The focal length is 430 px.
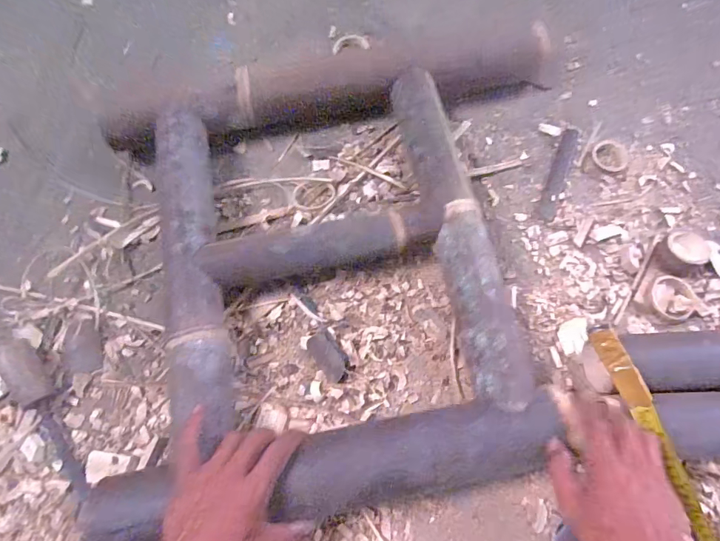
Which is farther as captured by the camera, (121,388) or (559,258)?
(559,258)

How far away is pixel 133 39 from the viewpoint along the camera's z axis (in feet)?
2.328

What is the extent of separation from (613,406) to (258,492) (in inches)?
14.73

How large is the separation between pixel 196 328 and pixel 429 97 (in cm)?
41.8

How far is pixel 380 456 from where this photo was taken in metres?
0.424

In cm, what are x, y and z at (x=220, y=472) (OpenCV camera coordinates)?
(-12.9, 18.7, 39.5)

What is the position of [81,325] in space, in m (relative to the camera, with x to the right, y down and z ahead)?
(-0.347, 0.069, 0.537)

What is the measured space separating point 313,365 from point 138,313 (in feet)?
0.801

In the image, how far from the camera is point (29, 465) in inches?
19.33

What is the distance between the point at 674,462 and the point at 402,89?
54.1 cm

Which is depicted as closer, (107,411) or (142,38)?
(107,411)

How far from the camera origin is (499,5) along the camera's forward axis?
2.414 ft

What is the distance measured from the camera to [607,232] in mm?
594

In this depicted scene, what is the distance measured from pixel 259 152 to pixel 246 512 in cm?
48.0

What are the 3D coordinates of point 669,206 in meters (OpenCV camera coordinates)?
(0.436, -0.090, 0.612)

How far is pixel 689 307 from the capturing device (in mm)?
548

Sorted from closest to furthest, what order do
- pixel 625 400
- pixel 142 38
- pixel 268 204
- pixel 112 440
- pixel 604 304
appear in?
pixel 625 400 < pixel 112 440 < pixel 604 304 < pixel 268 204 < pixel 142 38

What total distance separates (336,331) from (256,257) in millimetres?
136

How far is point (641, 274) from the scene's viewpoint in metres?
0.569

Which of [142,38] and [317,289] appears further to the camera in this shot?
[142,38]

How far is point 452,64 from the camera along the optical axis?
67.9 cm

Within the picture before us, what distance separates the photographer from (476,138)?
0.658 metres

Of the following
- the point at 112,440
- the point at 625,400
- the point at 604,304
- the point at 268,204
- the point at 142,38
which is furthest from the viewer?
the point at 142,38
